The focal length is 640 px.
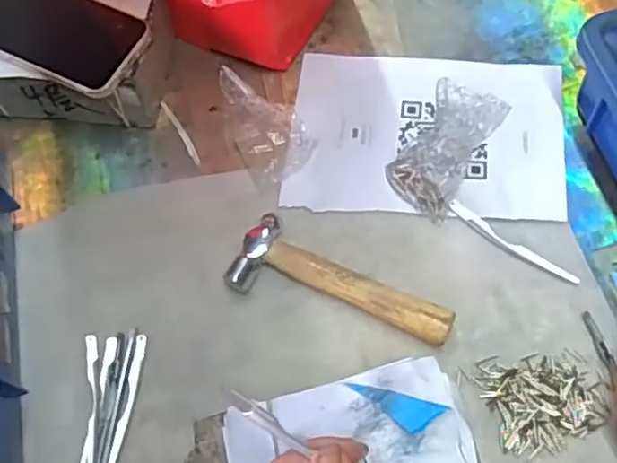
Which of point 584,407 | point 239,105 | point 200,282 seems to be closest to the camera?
point 584,407

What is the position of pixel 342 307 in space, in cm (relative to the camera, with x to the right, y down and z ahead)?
(2.4, 5.3, 44.6)

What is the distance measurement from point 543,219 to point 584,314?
0.241 ft

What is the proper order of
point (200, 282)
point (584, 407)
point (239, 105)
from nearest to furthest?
point (584, 407), point (200, 282), point (239, 105)

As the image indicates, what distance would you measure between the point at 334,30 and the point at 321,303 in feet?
0.800

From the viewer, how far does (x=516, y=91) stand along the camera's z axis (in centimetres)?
49.9

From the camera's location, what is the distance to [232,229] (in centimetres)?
47.2

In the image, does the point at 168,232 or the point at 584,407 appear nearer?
the point at 584,407

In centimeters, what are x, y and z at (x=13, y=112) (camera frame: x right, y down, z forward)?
(-24.3, -9.8, 52.3)

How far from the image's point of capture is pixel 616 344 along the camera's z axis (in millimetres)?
416

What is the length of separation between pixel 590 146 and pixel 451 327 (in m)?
0.188

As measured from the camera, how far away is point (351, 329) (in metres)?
0.440

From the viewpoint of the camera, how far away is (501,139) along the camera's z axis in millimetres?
488

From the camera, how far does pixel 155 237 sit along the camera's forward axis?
1.542 feet

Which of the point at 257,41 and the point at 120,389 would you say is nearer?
the point at 120,389

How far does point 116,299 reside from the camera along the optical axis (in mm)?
450

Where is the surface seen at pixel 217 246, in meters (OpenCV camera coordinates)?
(-0.067, 0.011, 0.467)

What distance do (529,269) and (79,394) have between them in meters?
0.319

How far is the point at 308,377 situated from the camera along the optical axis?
0.432 meters

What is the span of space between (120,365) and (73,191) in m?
0.147

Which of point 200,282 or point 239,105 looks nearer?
point 200,282

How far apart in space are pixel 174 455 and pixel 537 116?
360mm

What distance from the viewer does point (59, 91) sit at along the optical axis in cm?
48.6
